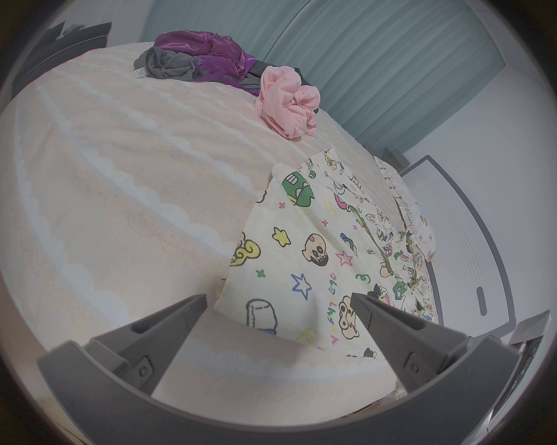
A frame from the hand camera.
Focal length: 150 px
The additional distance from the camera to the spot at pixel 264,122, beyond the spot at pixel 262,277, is 146 mm.
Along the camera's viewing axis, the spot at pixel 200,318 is 81 mm out.
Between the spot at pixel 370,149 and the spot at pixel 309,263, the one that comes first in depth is the spot at pixel 309,263.
